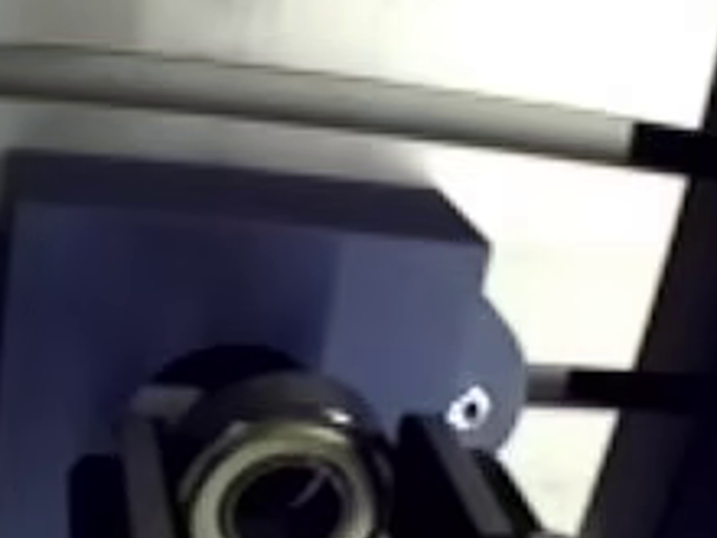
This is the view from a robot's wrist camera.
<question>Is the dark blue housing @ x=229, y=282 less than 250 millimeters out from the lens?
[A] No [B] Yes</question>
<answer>[B] Yes</answer>
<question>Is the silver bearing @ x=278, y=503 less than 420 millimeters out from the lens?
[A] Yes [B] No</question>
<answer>[A] Yes</answer>
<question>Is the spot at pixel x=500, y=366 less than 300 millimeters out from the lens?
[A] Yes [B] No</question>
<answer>[A] Yes</answer>
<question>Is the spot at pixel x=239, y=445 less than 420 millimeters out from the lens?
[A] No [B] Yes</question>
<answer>[B] Yes</answer>
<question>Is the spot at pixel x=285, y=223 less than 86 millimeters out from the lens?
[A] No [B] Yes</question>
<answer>[A] No</answer>
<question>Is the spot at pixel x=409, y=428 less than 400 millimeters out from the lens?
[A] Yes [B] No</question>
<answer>[A] Yes</answer>
